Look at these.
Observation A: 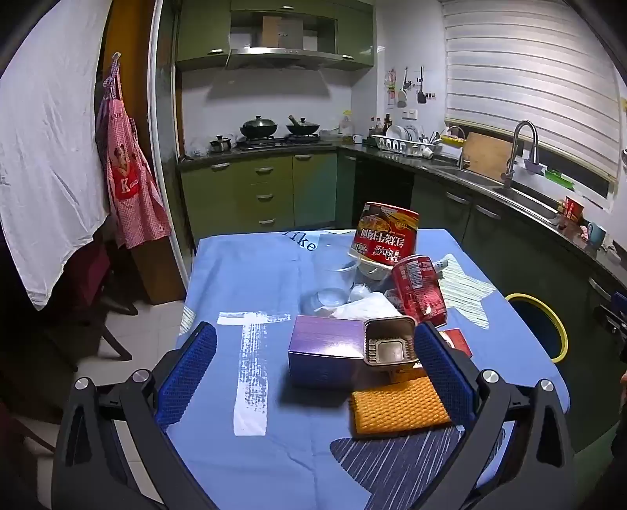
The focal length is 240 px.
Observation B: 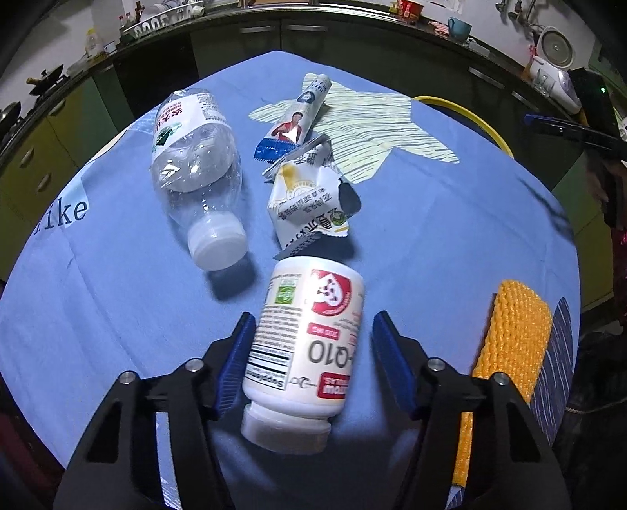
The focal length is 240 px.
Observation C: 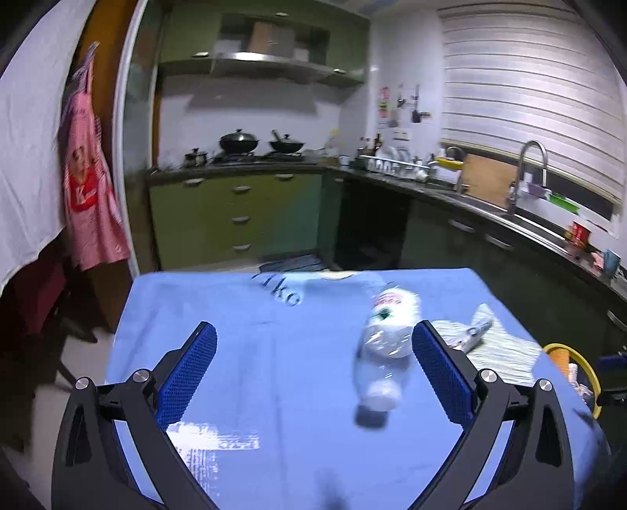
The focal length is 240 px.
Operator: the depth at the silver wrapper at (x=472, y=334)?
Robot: Around 25.9cm.
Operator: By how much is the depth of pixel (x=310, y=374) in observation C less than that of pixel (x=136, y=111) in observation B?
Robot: 71.6cm.
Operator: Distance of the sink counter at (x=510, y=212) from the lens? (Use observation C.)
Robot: Around 94.2cm.
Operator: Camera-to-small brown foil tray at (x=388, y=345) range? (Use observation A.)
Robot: Around 28.7cm.
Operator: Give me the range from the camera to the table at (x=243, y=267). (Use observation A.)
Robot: Around 49.1cm.
